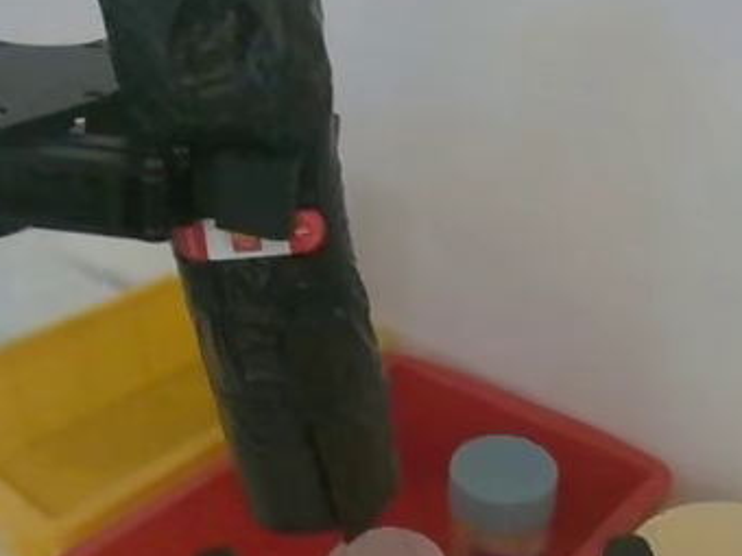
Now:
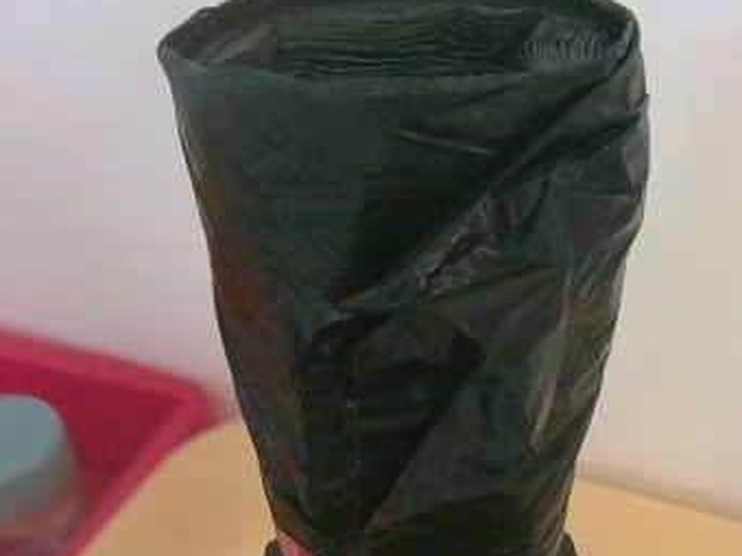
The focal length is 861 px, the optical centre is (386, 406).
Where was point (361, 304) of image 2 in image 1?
moved
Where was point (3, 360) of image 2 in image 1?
[490, 407]
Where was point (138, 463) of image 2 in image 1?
[616, 518]
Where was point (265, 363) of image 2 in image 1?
on the gripper
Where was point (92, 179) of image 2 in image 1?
[625, 274]
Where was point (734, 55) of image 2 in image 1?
out of view
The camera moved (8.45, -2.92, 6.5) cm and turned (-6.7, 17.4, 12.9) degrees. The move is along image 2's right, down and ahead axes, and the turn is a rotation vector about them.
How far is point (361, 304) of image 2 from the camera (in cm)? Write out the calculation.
Match in image 1: it moved, so can't triangulate
Depth ≈ 9.2 cm
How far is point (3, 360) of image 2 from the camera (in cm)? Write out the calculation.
Match in image 1: (490, 407)
Lens distortion: small
Corrected for the turn = (490, 407) rotated by (6.7, -17.4, -12.9) degrees = (214, 312)
Disparity in x = 214 - 3 = 211 px
Pixels from centre = 214 - 386 = -172 px
Depth = (focal length × move right - pixels from centre × move ahead) / disparity = (861 × 8.45 - (-172) × 6.5) / 211 = (7275.45 - (-1118)) / 211 = 8393.45 / 211 = 39.8 cm
